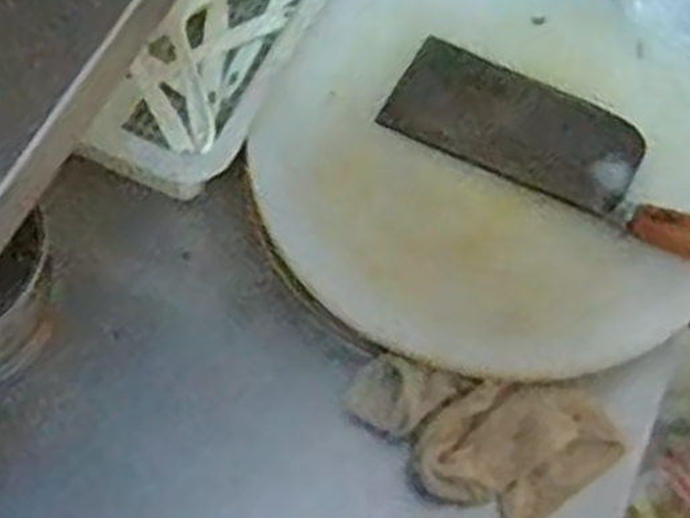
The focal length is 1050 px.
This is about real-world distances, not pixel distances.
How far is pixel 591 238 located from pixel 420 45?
0.208 metres

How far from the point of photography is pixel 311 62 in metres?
0.800

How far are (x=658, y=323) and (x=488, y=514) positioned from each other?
175 mm

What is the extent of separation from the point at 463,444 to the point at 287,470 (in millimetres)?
129

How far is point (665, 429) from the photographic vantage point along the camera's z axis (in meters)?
1.399

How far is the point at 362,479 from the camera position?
75.0 cm

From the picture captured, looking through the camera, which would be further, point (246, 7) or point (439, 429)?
point (246, 7)

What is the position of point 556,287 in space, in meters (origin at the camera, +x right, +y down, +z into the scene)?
(0.148, 0.020, 0.751)

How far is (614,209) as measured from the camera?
0.787 meters

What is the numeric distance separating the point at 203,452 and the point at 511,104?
1.177ft

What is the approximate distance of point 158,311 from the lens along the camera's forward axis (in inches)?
31.92

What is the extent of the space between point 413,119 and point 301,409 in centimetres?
23.8

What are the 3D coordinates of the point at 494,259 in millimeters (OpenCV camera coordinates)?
(106, 0, 763)

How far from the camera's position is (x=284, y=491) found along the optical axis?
29.56 inches

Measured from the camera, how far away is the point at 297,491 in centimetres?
75.1

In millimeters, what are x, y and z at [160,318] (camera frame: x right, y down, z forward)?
(-143, 46, 808)

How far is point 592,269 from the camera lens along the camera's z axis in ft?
2.493

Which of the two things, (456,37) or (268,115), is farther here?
(456,37)

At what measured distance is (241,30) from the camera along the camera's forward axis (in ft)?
2.957

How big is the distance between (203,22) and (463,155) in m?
0.256
